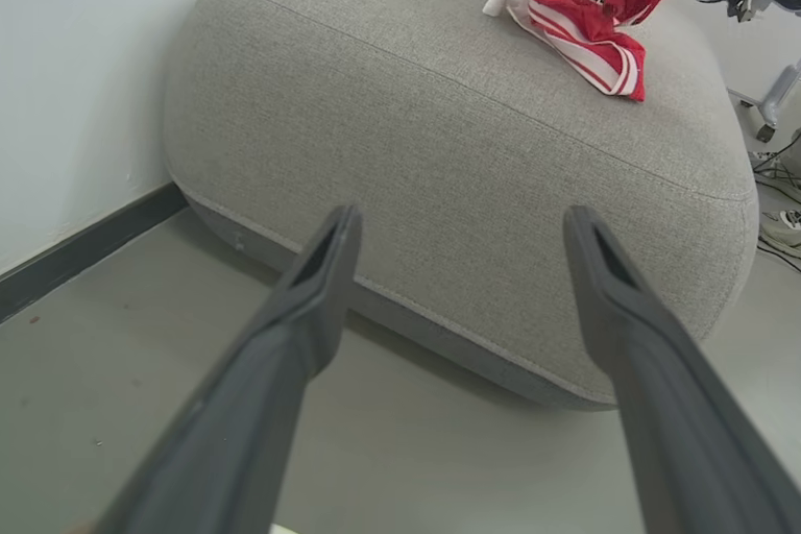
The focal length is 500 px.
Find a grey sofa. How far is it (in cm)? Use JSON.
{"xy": [440, 108], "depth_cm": 40.8}
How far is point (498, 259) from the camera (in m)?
0.435
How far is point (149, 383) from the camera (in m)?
0.458
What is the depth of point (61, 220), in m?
0.472
